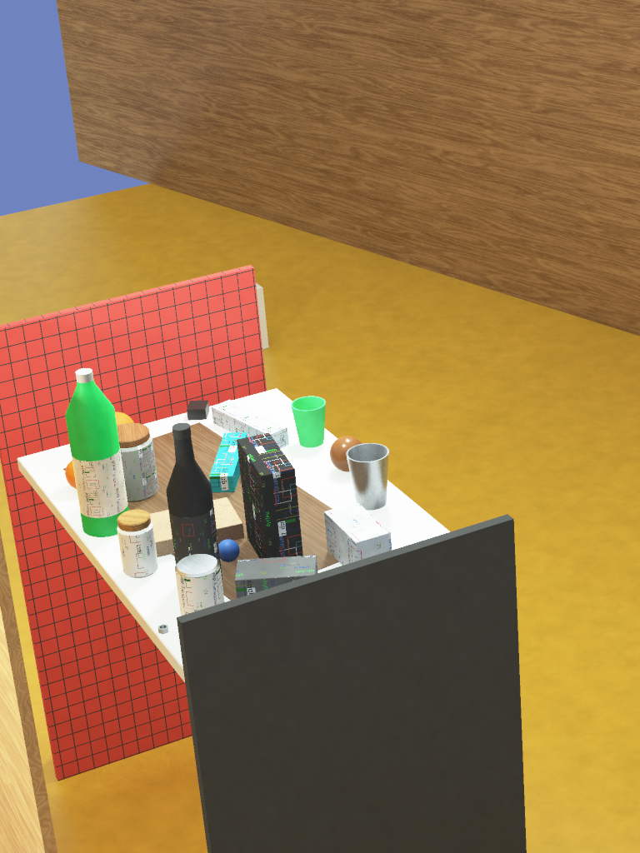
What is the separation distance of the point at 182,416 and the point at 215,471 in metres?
0.35

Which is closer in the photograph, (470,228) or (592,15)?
(592,15)

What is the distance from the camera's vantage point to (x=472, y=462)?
5314 mm

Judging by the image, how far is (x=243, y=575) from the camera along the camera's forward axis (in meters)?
2.99

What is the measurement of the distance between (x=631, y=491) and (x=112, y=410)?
223.4cm

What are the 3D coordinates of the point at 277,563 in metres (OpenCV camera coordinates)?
(-0.070, 0.228, 3.016)

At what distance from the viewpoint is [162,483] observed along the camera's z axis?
11.408 feet

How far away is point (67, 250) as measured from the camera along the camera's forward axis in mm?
7282

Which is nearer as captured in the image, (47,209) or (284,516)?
(284,516)

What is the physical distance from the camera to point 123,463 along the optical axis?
337.5 cm

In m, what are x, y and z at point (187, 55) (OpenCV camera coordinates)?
(-0.546, -1.525, 7.456)

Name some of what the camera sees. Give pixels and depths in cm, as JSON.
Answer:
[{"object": "cup", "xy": [369, 474], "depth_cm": 327.4}, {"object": "box", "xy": [247, 421], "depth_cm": 360.8}]

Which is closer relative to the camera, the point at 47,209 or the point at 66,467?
the point at 66,467

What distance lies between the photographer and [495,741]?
3.17 metres

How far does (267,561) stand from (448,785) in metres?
0.53

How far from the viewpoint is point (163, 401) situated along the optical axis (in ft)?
12.57

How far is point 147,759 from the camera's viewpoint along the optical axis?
13.496 ft

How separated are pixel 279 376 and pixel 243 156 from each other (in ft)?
5.57
